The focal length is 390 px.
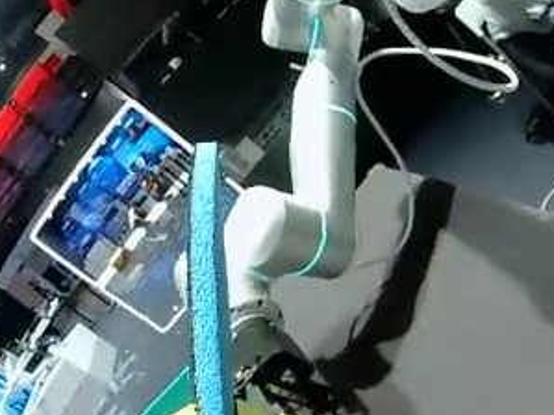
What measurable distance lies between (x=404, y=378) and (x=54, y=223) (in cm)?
609.1

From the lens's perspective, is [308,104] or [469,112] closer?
[308,104]

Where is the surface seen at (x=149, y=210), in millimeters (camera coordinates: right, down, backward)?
(-1880, 16, -5593)

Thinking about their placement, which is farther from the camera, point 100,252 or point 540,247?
point 100,252

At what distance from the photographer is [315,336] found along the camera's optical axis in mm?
728

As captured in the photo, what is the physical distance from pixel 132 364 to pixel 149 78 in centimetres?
308.8

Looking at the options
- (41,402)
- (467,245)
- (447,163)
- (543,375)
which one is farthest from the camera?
(41,402)

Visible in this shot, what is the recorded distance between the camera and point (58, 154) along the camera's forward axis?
5335 millimetres

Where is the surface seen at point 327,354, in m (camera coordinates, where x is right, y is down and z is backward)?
(0.094, 0.262, -0.667)

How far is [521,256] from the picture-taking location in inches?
19.03

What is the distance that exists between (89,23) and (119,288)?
15.134 ft

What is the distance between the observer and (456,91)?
8.233 ft

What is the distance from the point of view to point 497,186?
1.664 m

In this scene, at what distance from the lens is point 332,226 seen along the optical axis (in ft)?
1.586

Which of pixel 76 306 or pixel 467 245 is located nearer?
pixel 467 245

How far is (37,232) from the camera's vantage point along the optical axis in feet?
17.488

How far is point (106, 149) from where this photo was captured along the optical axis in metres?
5.430

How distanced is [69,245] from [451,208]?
19.752 ft

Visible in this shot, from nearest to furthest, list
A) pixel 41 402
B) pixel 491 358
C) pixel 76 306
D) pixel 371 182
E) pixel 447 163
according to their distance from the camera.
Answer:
pixel 491 358, pixel 371 182, pixel 447 163, pixel 41 402, pixel 76 306

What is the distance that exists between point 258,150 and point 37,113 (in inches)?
174.43

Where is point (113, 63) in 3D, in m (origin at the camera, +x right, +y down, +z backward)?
(-0.884, -0.832, -1.966)

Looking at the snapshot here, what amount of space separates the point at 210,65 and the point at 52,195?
14.472 ft

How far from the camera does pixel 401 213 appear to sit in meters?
0.793
